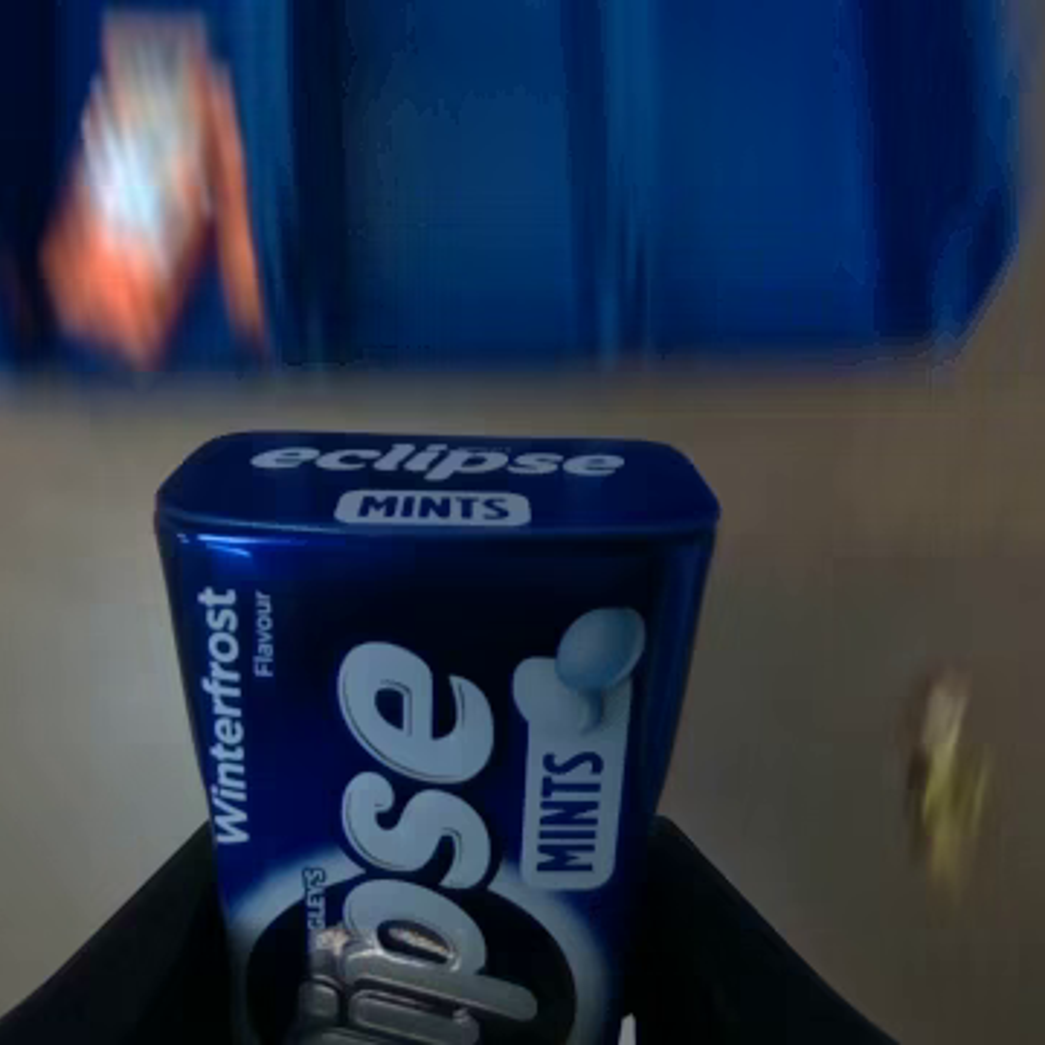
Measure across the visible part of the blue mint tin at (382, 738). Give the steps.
True size ≈ 3.3 cm
Edges: (195, 738), (671, 738)
Size in pixels = 671 - 195 = 476 px
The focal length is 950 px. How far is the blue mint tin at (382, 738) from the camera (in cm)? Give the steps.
Distance = focal length · true size / size in pixels = 950 · 3.3 / 476 = 6.6 cm
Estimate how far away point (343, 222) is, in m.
0.316
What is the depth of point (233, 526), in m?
0.060
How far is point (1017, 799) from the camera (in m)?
0.308
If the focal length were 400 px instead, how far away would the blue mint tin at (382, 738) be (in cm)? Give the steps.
Distance = focal length · true size / size in pixels = 400 · 3.3 / 476 = 2.8 cm
